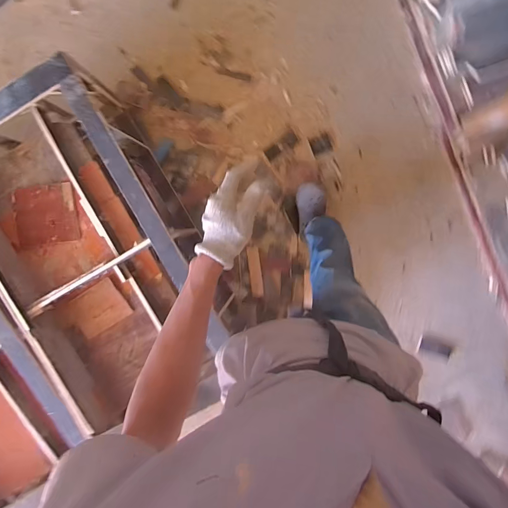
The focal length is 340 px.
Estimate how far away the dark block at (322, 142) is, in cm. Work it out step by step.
Opposite edges: (310, 147), (333, 139)
True size: about 10.5 cm
Size in the image = sqrt((333 - 310)^2 + (147 - 139)^2) = 24 px
Distance from the camera = focal length * true size / size in the image = 340 * 10.5 / 24 = 148.8 cm
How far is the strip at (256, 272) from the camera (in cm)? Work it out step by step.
Opposite edges: (252, 246), (258, 297)
True size: about 23.1 cm
Size in the image = sqrt((258 - 252)^2 + (297 - 246)^2) = 51 px
Distance from the camera = focal length * true size / size in the image = 340 * 23.1 / 51 = 154.0 cm
